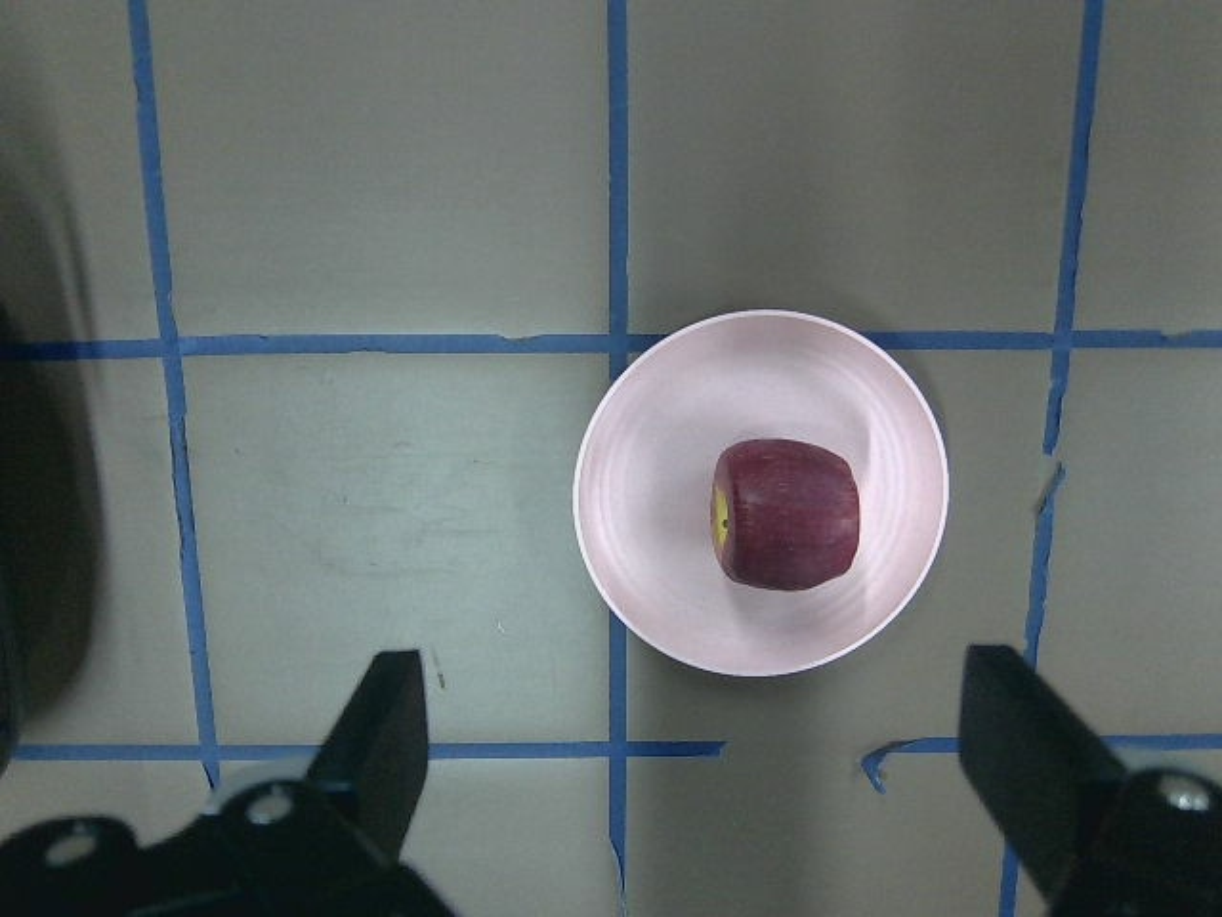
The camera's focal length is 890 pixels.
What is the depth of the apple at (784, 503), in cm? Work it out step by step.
Physical span: about 7.2 cm
Opposite edges: (784, 440), (784, 589)
Span in pixels = 589 - 440 = 149 px
Depth = focal length * physical span / span in pixels = 890 * 7.2 / 149 = 43.0 cm
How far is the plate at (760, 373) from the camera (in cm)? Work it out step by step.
Physical span: about 19.7 cm
Opposite edges: (573, 492), (948, 492)
Span in pixels = 948 - 573 = 375 px
Depth = focal length * physical span / span in pixels = 890 * 19.7 / 375 = 46.8 cm
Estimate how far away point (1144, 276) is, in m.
0.475
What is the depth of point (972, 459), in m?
0.494
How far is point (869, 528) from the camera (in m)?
0.494
